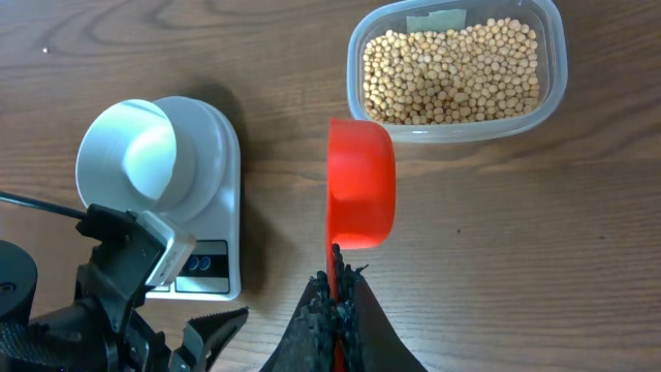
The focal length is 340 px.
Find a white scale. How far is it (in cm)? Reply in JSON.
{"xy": [222, 223], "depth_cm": 34.6}
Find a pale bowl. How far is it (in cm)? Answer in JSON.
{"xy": [146, 155], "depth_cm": 36.4}
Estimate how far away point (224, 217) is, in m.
0.346
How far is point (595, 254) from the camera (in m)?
0.273
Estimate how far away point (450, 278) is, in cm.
30.0
